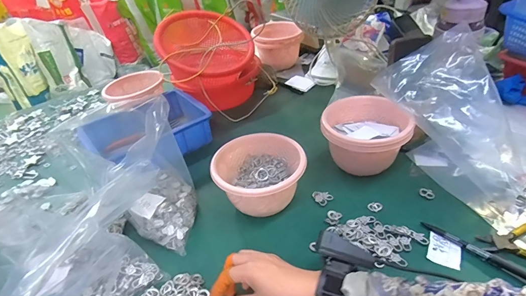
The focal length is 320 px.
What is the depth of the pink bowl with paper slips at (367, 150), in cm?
59.1
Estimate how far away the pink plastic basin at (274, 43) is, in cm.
98.3
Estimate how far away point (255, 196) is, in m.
0.501
